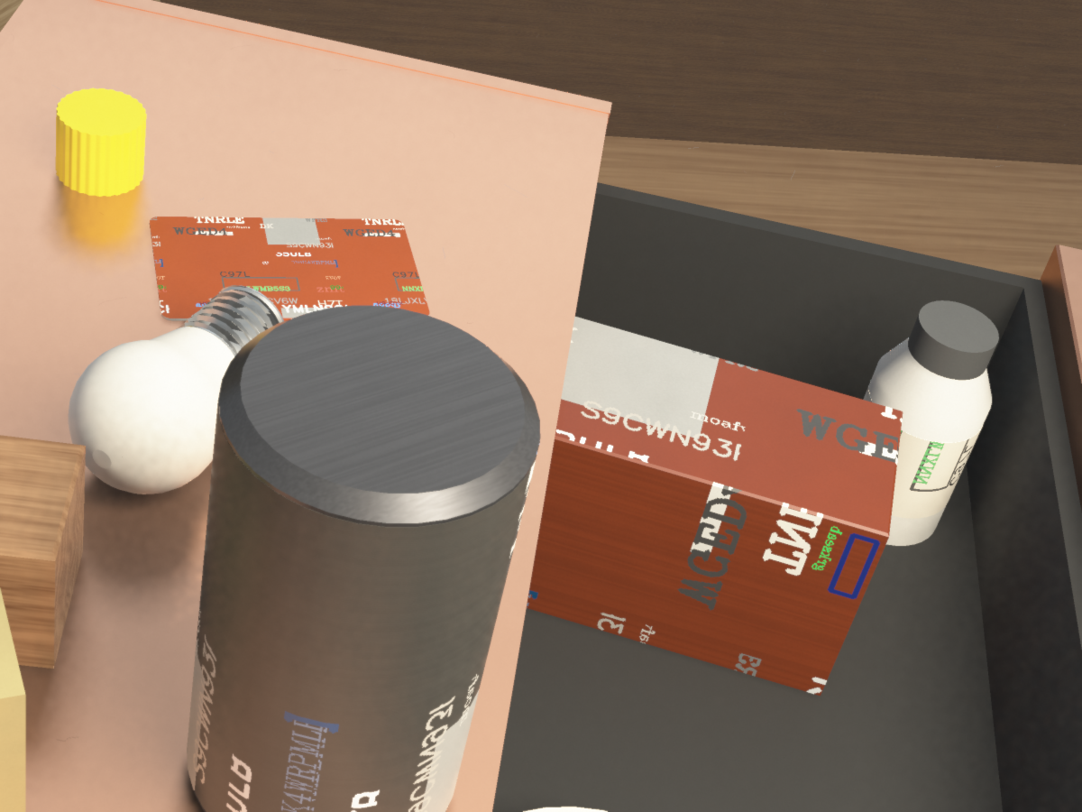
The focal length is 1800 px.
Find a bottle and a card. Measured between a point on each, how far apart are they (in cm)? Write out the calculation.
Bottle: at (934, 410), depth ~ 65.7 cm
Card: at (285, 262), depth ~ 59.4 cm
Gap across the image ~ 23.2 cm
Depth gap = 65.7 - 59.4 = 6.3 cm
Total distance = sqrt(gap across the image**2 + depth gap**2) = sqrt(23.2**2 + 6.3**2) = 24.0 cm
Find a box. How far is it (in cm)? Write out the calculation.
Pixel: (711, 506)
Opposite edges: (667, 649), (749, 367)
Span in pixels = sqrt((749 - 667)**2 + (649 - 367)**2) = 294 px
Physical span ~ 10.3 cm
Distance from the camera = focal length * physical span / span in pixels = 1800 * 10.3 / 294 = 63.1 cm
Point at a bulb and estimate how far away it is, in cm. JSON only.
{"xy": [163, 395], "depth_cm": 47.8}
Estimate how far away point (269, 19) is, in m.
2.884
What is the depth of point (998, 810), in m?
0.607
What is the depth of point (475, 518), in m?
0.353
